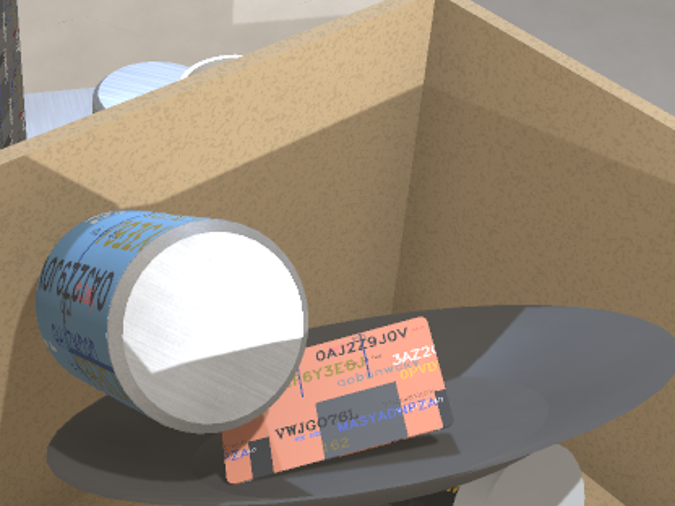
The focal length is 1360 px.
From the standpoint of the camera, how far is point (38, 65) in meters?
1.126

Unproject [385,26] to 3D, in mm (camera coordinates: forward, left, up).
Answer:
(644, -23, 108)

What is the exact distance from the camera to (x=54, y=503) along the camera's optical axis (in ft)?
2.185

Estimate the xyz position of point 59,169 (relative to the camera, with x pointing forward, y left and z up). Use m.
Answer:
(0.547, 0.113, 0.034)

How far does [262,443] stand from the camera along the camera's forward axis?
1.677 ft

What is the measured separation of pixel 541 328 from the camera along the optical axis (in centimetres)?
60.3

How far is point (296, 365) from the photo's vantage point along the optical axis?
0.484 m

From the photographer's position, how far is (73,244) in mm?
529

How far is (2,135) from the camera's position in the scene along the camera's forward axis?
757mm

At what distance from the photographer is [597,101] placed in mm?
606

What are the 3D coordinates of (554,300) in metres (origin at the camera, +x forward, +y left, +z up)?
(0.682, -0.108, -0.024)

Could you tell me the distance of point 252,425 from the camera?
0.518m
